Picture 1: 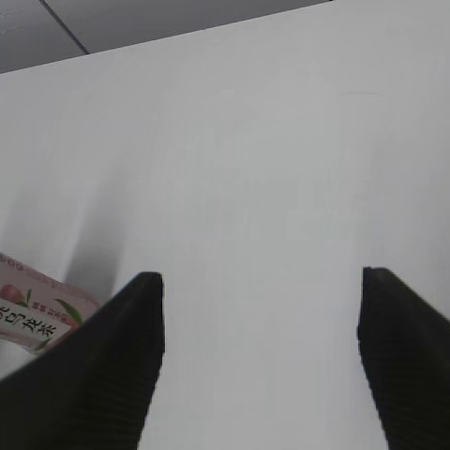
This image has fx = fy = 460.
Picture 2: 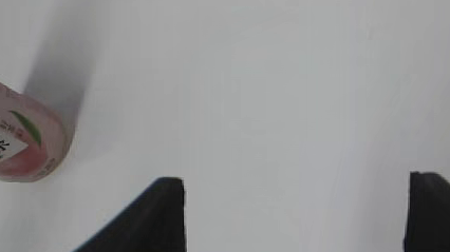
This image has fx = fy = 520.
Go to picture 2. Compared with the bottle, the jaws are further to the right in the image.
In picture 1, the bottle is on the left.
